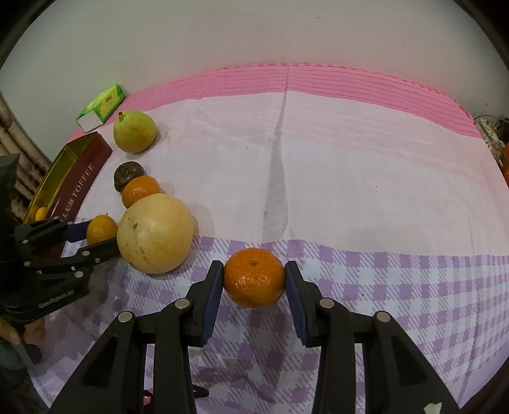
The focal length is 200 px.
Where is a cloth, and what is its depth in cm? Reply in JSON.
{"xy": [326, 180], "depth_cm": 17.3}
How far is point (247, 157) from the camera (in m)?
0.200
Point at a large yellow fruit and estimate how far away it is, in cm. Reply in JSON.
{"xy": [156, 229], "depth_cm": 12.5}
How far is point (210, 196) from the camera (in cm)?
18.2
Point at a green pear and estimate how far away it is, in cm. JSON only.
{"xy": [135, 131], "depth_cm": 20.6}
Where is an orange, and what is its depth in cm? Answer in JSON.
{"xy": [253, 272], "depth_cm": 10.6}
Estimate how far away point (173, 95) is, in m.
0.325
